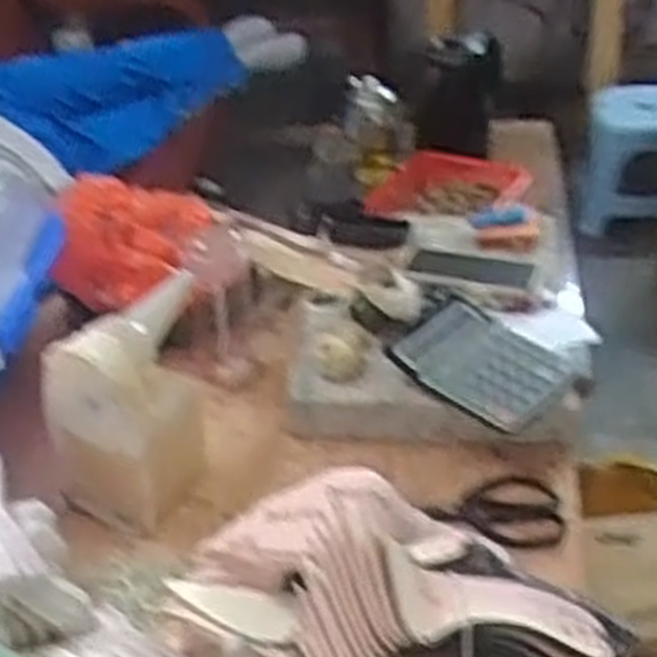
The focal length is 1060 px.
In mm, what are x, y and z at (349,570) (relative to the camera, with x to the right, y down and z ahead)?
(14, 160, 704)

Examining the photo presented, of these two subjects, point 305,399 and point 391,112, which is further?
point 391,112

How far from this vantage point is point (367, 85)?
2015 mm

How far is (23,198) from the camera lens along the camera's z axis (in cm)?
104.6

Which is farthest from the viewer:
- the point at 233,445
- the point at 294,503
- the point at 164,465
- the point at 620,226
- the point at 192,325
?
the point at 620,226

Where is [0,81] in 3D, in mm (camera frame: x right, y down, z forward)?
(-698, -527, 2219)

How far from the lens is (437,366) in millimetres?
1100

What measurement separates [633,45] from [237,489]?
203.4 centimetres

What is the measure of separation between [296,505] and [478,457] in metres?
0.327

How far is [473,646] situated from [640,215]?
6.152 ft

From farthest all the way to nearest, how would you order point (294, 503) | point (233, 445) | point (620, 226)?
point (620, 226)
point (233, 445)
point (294, 503)

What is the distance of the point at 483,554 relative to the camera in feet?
2.547

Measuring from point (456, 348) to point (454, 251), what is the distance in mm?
227

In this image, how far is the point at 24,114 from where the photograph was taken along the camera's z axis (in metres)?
2.266

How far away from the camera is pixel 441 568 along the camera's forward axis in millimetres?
760

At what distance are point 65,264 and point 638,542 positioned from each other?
2.485 ft

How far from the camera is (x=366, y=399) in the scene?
1.113 meters

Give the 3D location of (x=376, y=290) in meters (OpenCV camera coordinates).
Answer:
(0.054, -0.042, 1.208)

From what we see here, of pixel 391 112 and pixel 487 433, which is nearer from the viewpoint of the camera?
pixel 487 433

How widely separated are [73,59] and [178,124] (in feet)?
1.106

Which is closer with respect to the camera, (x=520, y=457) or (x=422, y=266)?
(x=520, y=457)

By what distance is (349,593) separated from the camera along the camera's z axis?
0.708m

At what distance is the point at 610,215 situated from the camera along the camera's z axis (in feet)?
8.131
